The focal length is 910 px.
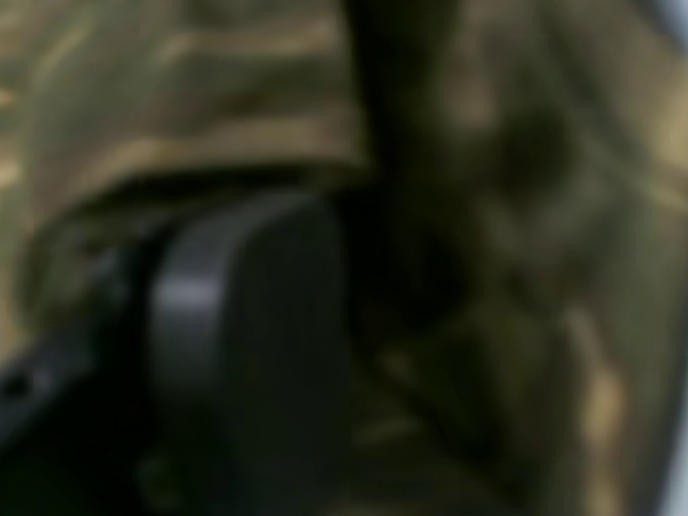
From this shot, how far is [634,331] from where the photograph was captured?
152 millimetres

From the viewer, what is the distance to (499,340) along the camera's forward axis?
0.162 m

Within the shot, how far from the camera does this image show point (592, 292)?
158 millimetres

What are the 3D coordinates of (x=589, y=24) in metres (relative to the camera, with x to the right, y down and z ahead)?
(0.047, -0.045, 0.173)

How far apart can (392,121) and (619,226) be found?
0.049m

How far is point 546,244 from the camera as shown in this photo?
0.534 ft

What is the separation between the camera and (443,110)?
17.5cm

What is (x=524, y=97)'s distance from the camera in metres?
0.170

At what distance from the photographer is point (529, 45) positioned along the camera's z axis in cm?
17.3

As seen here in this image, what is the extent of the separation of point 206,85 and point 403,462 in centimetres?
7.1

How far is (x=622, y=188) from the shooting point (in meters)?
0.160

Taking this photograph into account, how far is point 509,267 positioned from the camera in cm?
16.4

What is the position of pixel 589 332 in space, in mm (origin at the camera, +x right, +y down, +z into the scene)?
(43, 13, 156)

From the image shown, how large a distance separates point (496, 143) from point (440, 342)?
39 mm

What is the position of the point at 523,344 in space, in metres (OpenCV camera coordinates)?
(0.032, 0.015, 0.160)
